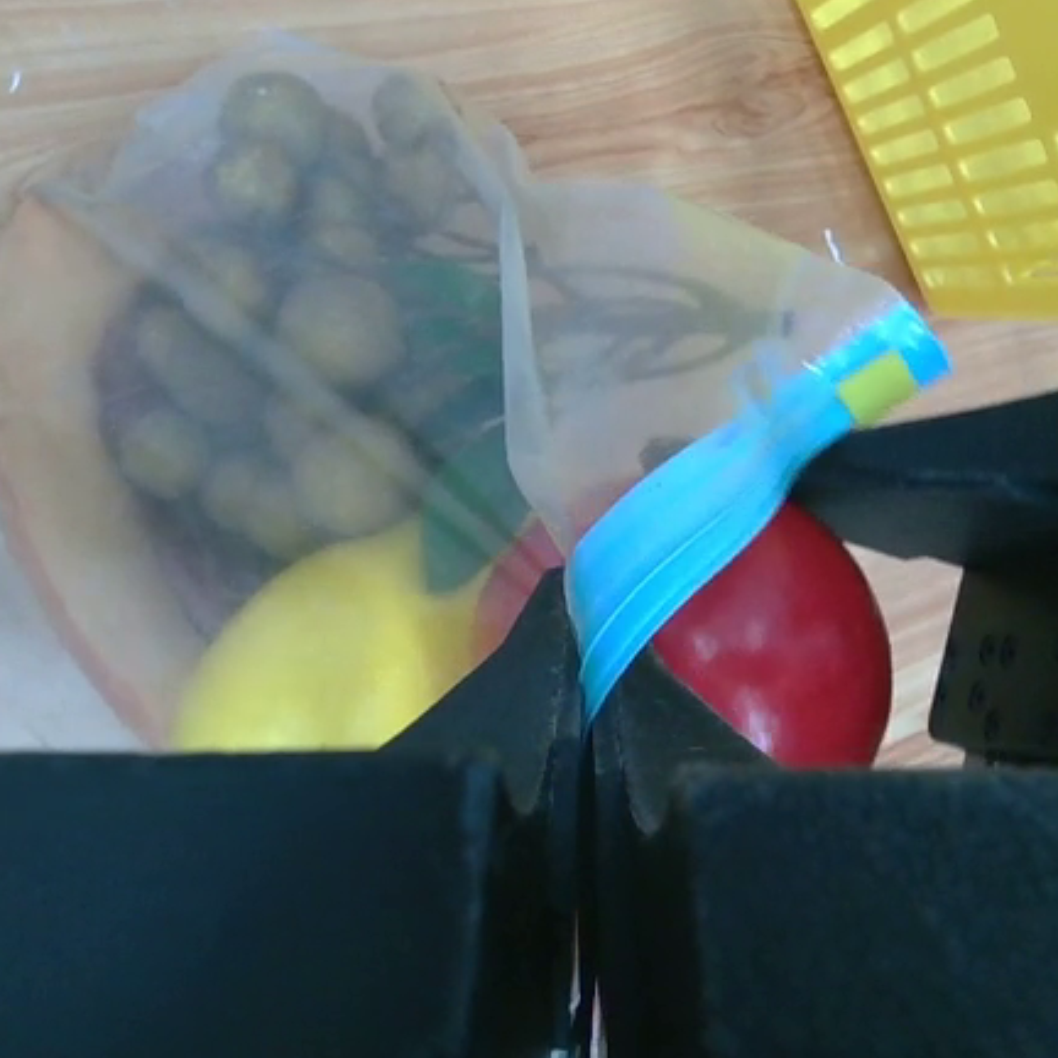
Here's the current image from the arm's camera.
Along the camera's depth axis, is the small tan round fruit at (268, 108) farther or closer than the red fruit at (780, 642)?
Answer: Farther.
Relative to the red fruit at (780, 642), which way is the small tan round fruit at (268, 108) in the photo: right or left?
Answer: Left.
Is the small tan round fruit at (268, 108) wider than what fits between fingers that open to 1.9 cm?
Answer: Yes.
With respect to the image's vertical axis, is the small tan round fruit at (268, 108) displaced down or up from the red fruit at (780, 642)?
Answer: Up.
